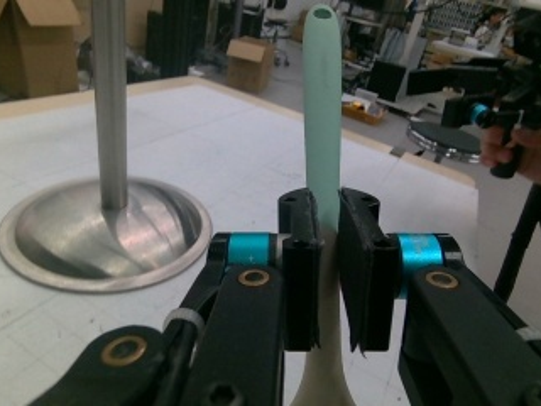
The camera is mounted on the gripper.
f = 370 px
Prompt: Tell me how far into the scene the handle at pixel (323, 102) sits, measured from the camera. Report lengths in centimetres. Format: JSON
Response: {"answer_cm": 11.7}

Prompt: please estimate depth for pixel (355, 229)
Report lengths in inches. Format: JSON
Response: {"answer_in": 3.3}

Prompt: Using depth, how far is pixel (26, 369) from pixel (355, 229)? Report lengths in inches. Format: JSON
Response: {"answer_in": 7.6}

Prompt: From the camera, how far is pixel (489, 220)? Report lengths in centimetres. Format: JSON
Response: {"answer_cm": 185.1}

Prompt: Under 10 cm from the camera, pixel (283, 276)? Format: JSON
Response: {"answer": true}

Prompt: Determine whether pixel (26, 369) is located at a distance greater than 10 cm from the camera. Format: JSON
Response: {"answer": true}

